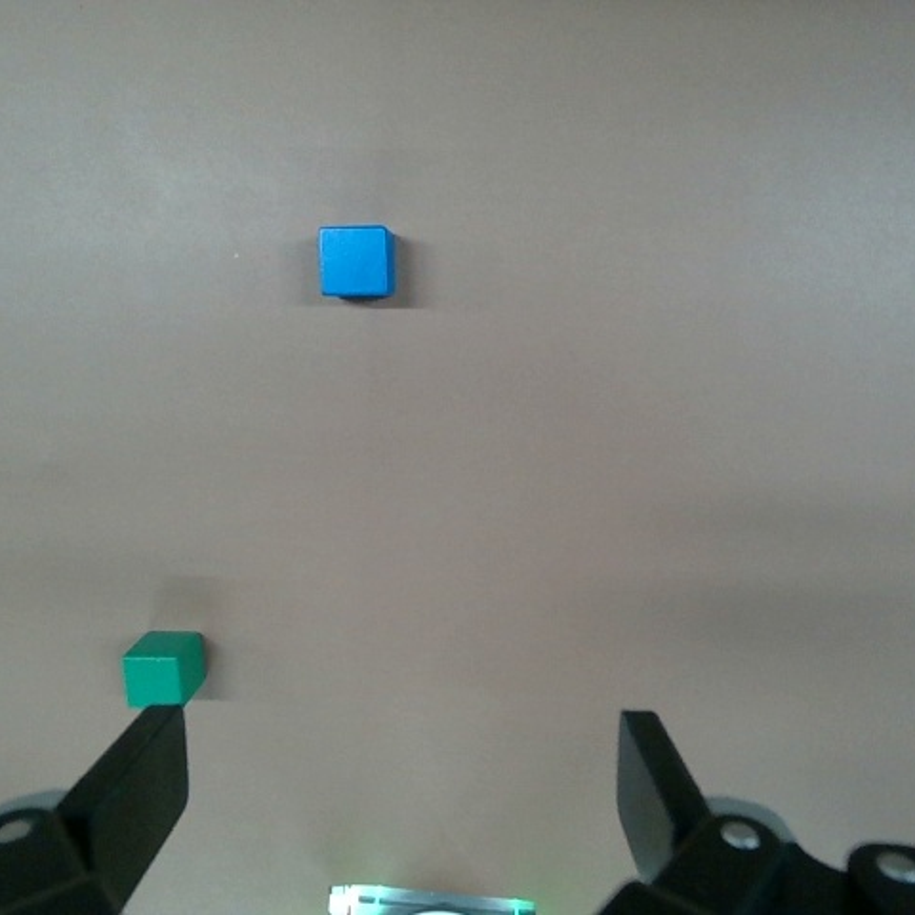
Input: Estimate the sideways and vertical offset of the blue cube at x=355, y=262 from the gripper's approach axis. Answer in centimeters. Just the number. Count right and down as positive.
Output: -6.0, -15.9
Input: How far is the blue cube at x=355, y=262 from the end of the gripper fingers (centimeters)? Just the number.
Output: 42.7
